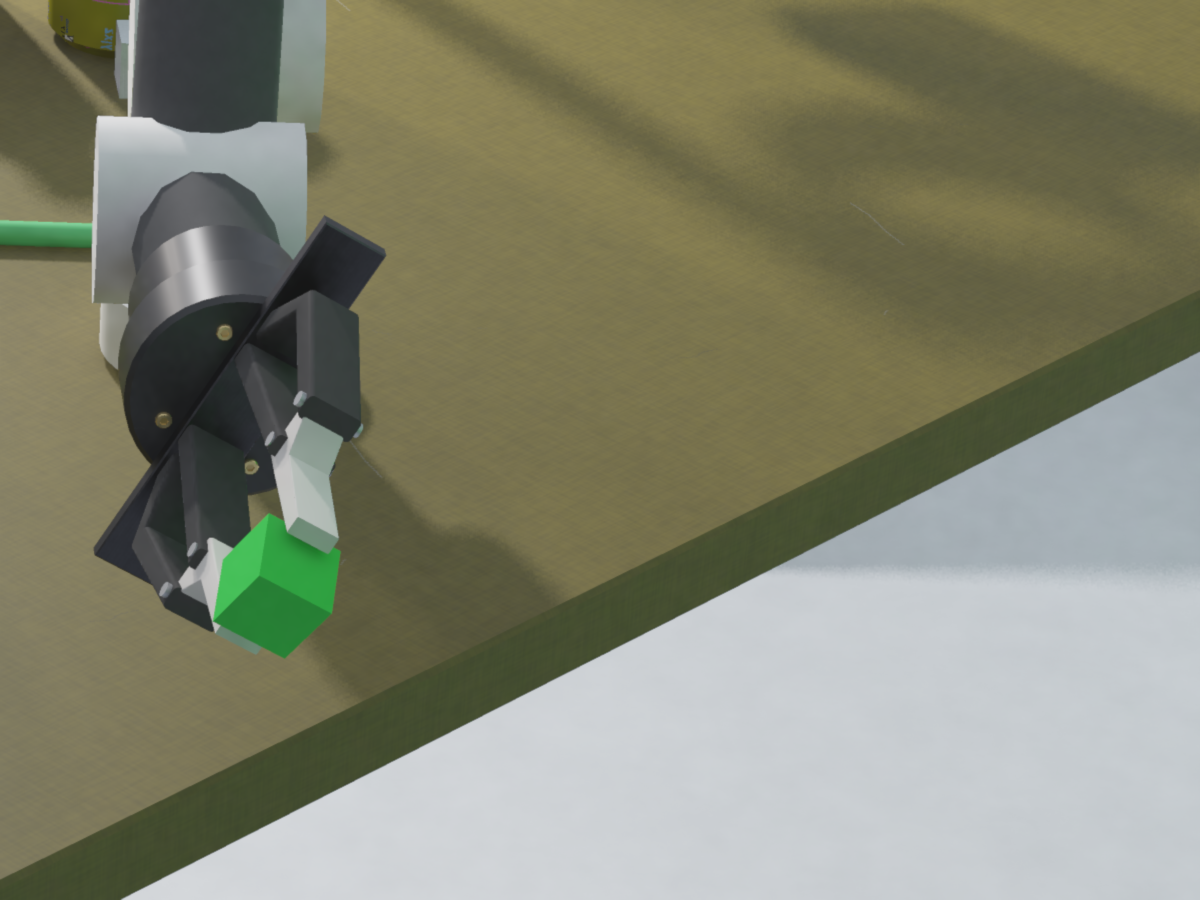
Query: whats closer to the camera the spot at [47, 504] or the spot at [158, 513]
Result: spot at [158, 513]
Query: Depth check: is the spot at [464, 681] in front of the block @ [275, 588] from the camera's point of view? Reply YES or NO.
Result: NO.
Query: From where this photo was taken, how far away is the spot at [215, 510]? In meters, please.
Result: 1.39
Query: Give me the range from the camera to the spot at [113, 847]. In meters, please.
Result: 1.46
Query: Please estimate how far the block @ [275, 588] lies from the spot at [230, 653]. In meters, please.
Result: 0.25
